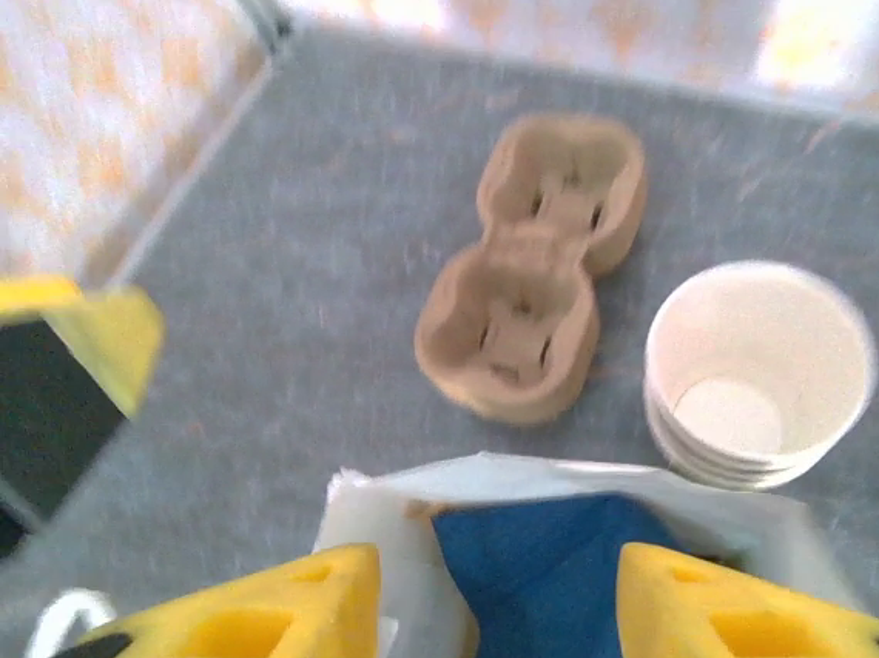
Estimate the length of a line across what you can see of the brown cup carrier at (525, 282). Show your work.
Actual span ~ 21.8 cm
Endpoints: (479, 413), (584, 116)
Span in pixels = sqrt((584 - 479)**2 + (413 - 116)**2) = 315 px
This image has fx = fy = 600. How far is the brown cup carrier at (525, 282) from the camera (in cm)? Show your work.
Distance from the camera = focal length * actual span / span in pixels = 600 * 21.8 / 315 = 41.5 cm
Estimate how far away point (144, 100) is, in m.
0.628
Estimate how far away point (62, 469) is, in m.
0.159
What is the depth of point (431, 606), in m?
0.210
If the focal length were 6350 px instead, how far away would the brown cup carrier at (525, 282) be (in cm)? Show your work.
Distance from the camera = focal length * actual span / span in pixels = 6350 * 21.8 / 315 = 439.5 cm
